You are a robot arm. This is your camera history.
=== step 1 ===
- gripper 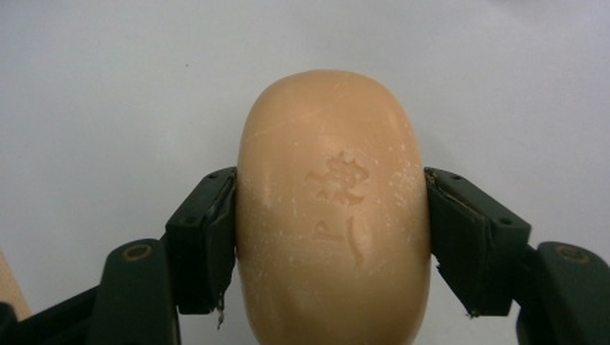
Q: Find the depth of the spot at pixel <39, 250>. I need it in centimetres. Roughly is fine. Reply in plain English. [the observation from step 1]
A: Roughly 16 cm.
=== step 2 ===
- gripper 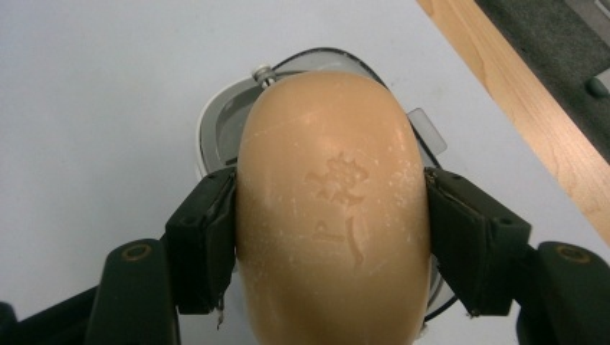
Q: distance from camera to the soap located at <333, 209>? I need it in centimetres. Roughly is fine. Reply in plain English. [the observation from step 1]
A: Roughly 8 cm from the viewpoint.
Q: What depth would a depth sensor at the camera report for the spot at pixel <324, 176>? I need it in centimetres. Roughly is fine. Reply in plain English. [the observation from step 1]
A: Looks like 8 cm.
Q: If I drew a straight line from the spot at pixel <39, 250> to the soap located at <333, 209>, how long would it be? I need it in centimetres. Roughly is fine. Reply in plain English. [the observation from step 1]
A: I get 16 cm.
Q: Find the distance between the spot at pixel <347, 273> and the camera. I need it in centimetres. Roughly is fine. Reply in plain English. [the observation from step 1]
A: It's about 7 cm away.
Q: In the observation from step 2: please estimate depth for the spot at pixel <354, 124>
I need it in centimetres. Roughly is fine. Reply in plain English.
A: Estimated at 8 cm.
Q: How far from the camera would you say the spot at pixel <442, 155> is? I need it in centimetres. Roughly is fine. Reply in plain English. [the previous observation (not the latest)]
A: 17 cm, roughly.
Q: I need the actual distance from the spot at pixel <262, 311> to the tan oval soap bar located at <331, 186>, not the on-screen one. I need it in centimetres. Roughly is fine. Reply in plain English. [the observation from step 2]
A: It's about 4 cm.
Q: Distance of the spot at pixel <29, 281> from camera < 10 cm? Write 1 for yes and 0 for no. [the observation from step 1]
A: 0
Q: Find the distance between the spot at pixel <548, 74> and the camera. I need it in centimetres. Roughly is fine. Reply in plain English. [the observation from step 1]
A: Depth: 19 cm.
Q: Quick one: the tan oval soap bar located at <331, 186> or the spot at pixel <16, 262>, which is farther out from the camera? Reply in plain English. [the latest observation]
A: The spot at pixel <16, 262> is the farther one.
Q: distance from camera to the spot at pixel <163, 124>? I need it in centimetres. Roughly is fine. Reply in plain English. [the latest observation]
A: The camera is 18 cm from the spot at pixel <163, 124>.
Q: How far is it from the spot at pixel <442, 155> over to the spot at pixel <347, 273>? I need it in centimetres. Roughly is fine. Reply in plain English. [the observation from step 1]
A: approx 12 cm
